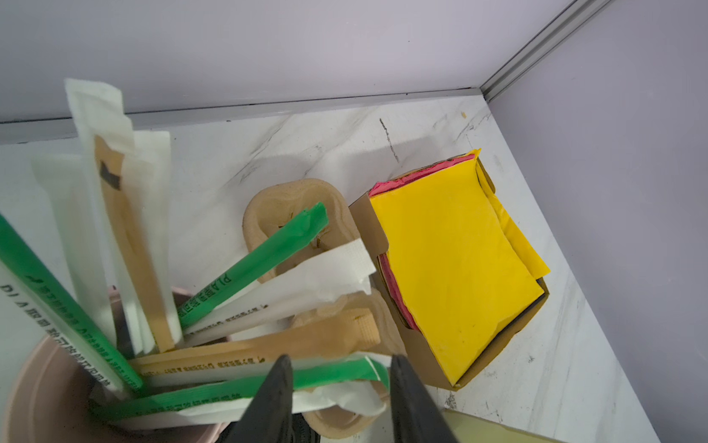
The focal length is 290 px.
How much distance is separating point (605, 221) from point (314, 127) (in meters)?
0.54

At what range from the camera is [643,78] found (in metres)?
0.44

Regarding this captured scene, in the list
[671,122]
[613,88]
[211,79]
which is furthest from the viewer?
[613,88]

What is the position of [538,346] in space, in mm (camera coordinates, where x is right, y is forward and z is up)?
(269, 437, -170)

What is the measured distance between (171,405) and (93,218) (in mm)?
116

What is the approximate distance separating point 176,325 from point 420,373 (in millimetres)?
264

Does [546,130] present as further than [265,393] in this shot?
Yes

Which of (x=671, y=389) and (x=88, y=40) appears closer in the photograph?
(x=88, y=40)

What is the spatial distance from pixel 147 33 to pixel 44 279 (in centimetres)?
21.8

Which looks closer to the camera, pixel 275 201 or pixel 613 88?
pixel 275 201

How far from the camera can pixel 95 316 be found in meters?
0.14

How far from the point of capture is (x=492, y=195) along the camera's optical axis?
0.42 metres

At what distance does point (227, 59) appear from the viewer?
0.945 ft

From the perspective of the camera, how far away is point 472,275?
36.3 cm

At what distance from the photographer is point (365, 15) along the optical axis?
1.019 feet

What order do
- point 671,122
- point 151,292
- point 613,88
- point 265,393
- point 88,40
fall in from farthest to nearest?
point 613,88 → point 671,122 → point 88,40 → point 151,292 → point 265,393

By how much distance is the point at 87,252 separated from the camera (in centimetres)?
11.4

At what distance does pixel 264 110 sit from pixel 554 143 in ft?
1.79

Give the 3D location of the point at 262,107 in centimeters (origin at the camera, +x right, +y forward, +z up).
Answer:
(-11.8, 35.9, 13.7)

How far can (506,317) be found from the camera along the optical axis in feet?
1.20

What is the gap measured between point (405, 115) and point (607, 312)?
1.725ft

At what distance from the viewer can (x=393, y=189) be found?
0.34 metres

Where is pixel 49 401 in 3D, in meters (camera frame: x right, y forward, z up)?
(-0.152, 0.142, -0.083)
